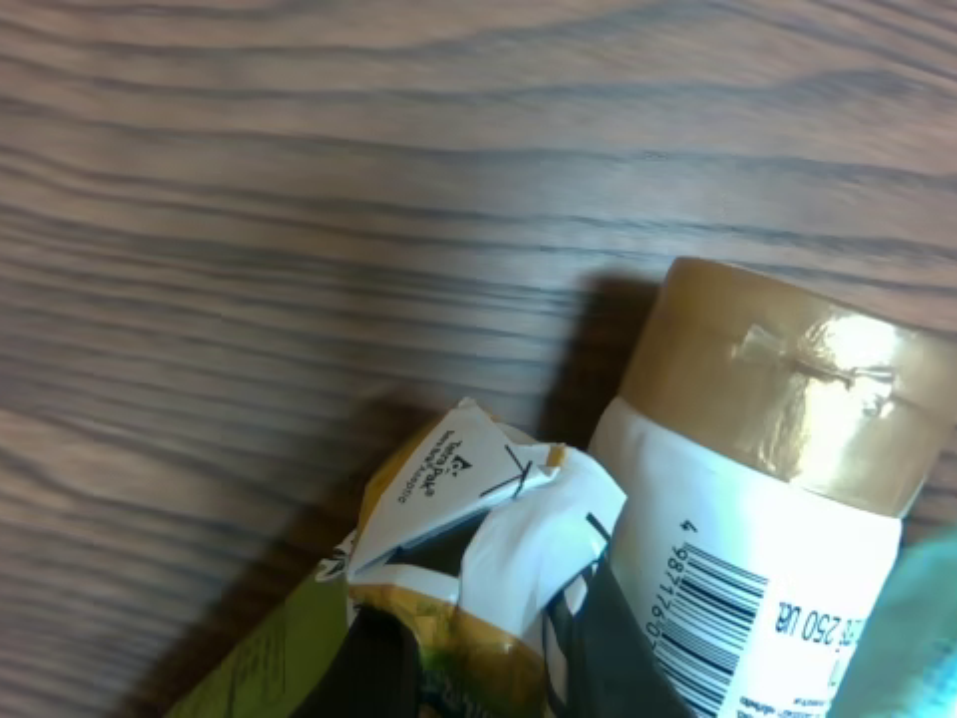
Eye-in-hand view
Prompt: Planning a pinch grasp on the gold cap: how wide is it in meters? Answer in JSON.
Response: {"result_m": 0.024}

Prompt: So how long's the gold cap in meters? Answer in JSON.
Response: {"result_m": 0.045}

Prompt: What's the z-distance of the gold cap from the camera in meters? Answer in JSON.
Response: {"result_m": 0.085}

